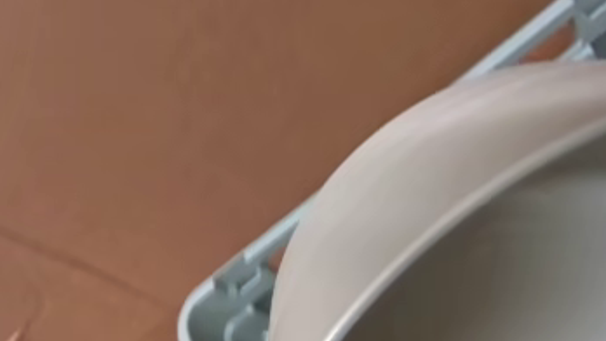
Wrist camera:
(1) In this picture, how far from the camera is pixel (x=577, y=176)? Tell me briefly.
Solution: Close to 4.9 in.
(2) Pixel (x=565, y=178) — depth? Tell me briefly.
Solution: 4.9 in, roughly.
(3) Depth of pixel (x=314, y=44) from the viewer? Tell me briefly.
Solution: I'd say 16.1 in.
